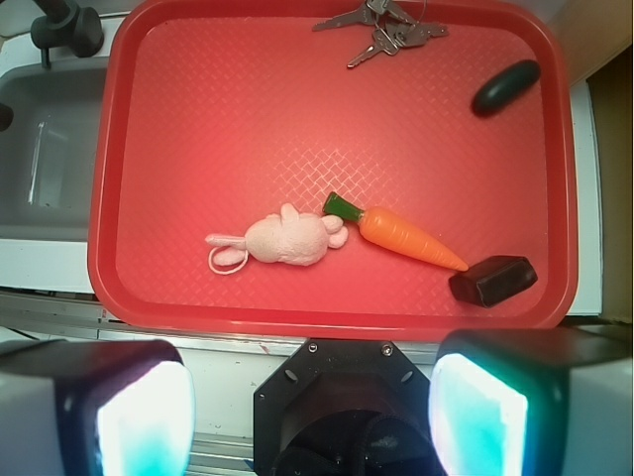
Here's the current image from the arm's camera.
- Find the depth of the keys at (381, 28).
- Depth: 31.9 centimetres.
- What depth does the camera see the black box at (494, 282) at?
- About 24.8 centimetres from the camera.
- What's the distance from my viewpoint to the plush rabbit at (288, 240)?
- Looks like 28.4 centimetres.
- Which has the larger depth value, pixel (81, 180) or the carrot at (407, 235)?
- Farther: pixel (81, 180)
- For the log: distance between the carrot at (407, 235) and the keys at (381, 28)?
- Somewhere around 21.4 centimetres.
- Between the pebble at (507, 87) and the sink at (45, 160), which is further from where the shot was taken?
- The sink.
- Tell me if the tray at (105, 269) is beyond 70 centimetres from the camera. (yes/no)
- No.
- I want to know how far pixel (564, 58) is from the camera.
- I'd say 29.7 centimetres.
